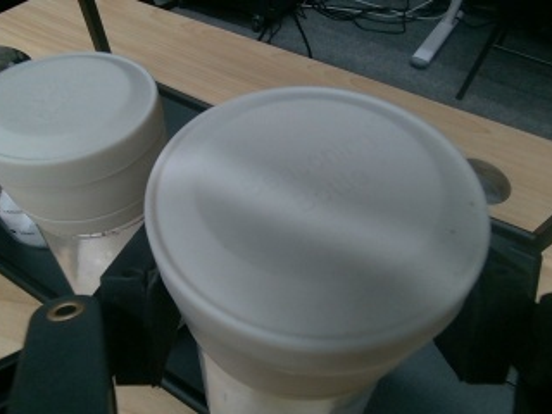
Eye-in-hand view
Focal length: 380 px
- farther object (the surface at <418, 26> | the white-lidded jar at <61, 130>): the surface at <418, 26>
- farther object (the surface at <442, 392> | the surface at <437, 49>): the surface at <437, 49>
- farther object (the surface at <64, 188> | the surface at <390, 83>): the surface at <390, 83>
- farther object (the surface at <7, 61> | the surface at <495, 111>): the surface at <495, 111>
- estimated 3D distance, the white-lidded jar at <61, 130> to the surface at <64, 188>: 17 mm
- the surface at <495, 111> ↔ the surface at <7, 61> distance: 1660 mm
